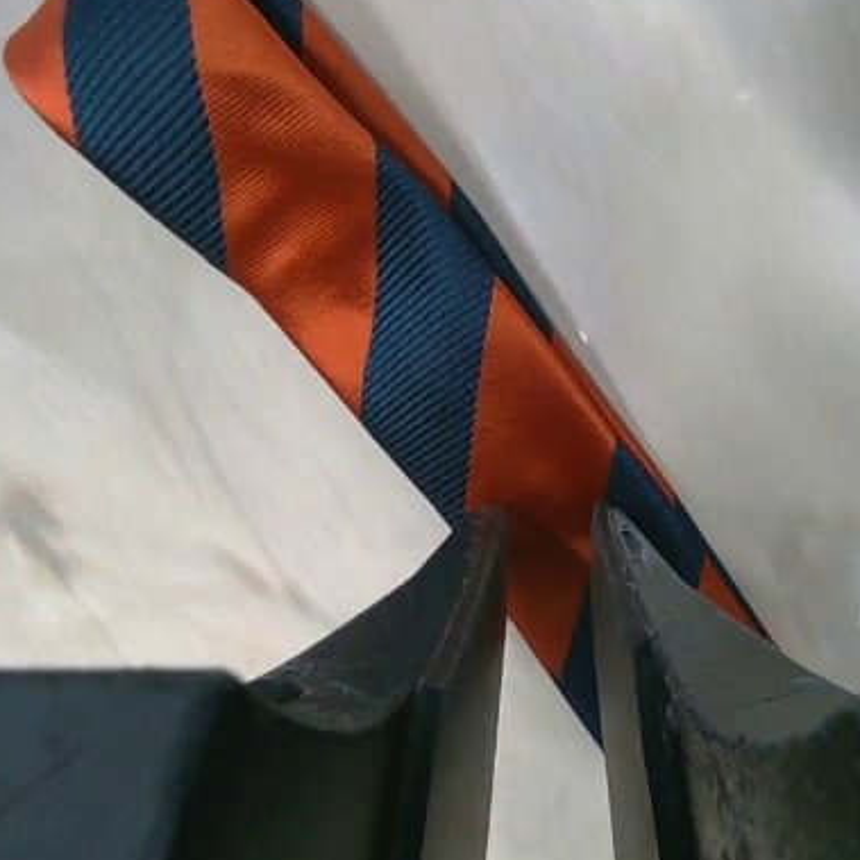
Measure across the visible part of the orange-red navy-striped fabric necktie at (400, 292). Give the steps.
True size ≈ 3.5 cm
Edges: (318, 367), (482, 220)
Size in the image = sqrt((482 - 318)^2 + (367 - 220)^2) = 220 px
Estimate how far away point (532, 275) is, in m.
0.147
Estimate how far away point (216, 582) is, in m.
0.177
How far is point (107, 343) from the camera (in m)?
0.168
